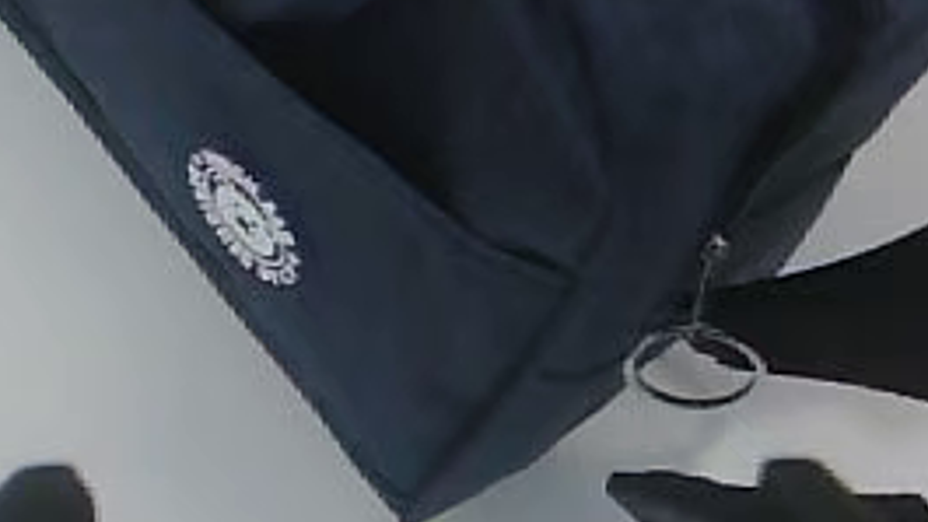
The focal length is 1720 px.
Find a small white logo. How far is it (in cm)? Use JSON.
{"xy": [229, 197], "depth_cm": 32.0}
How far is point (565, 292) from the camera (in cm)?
27.7
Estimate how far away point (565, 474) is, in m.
0.415
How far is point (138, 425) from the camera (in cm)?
41.1
